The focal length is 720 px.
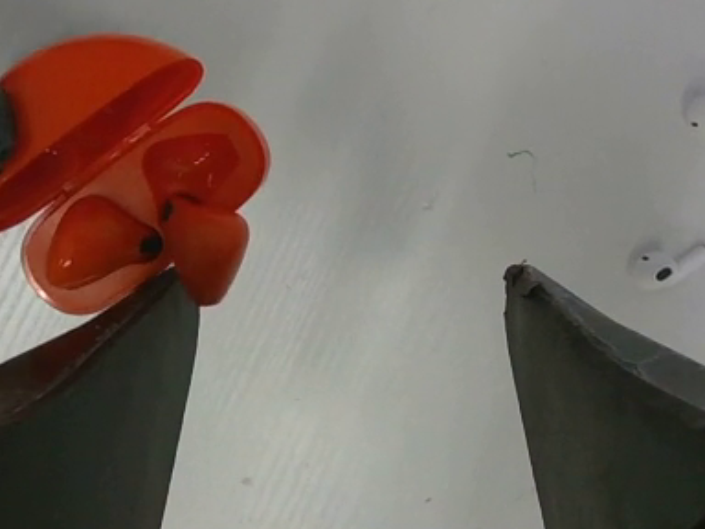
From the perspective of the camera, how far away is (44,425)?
0.256 feet

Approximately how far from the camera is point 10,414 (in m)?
0.076

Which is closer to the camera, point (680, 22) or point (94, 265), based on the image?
point (94, 265)

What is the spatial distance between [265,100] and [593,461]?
0.184 metres

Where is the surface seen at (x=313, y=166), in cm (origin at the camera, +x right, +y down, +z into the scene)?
(-1.4, -3.5, 25.5)

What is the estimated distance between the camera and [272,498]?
11.00 inches

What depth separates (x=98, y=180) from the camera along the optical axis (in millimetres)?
121

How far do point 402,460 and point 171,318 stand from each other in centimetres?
17.3

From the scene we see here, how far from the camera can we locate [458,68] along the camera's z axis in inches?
9.91

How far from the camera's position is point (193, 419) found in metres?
0.271

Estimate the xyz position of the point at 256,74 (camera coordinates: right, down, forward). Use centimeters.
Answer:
(-3.4, -6.7, 24.7)

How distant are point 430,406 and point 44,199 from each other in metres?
0.189

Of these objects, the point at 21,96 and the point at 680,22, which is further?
the point at 680,22

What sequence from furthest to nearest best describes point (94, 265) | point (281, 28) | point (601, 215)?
point (601, 215), point (281, 28), point (94, 265)

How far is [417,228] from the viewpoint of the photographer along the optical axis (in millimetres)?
263

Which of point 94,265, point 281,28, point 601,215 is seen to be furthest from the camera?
point 601,215

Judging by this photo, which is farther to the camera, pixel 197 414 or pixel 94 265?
pixel 197 414

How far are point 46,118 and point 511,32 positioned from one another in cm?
18.7

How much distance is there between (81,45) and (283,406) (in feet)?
0.611

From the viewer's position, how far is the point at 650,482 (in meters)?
0.080

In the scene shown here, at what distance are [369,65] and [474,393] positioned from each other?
12.9 centimetres

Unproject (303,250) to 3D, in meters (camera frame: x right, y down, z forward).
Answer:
(-0.018, -0.005, 0.261)

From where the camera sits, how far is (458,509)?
287 mm
